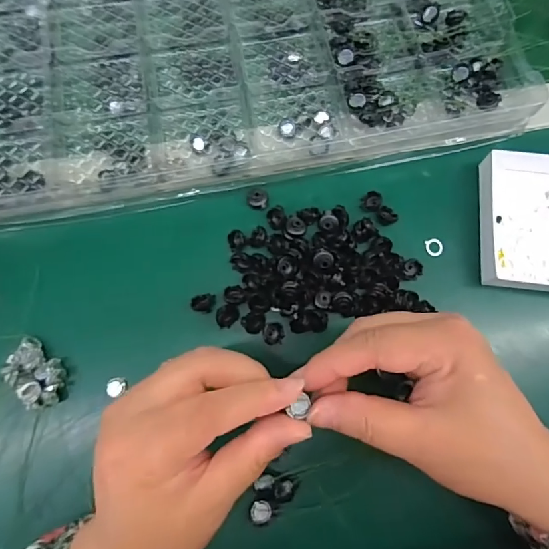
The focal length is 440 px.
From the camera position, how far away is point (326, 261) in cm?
31.1

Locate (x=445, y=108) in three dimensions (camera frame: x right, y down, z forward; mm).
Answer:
(135, -132, 325)

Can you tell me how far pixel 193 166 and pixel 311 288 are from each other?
4.99 inches

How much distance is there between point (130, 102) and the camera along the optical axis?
1.106ft

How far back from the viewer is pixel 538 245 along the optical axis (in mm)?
315

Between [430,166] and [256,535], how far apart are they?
0.283 meters

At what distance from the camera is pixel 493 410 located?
184mm

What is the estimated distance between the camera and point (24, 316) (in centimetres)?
32.6

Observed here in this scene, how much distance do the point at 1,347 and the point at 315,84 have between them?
29.7cm

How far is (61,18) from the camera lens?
358 mm

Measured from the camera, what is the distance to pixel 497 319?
30.6 centimetres

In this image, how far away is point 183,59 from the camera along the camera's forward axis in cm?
34.8

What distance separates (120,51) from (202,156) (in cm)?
11.9

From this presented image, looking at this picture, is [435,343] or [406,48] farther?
[406,48]

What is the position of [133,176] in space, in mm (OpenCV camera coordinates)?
(-103, -73, 326)

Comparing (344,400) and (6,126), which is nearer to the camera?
(344,400)

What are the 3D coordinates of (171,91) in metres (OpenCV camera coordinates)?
(-0.080, -0.144, 0.338)

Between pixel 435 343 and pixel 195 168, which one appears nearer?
pixel 435 343

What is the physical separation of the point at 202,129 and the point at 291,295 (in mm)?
144

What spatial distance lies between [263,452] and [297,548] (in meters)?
0.125

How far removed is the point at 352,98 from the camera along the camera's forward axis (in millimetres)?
321
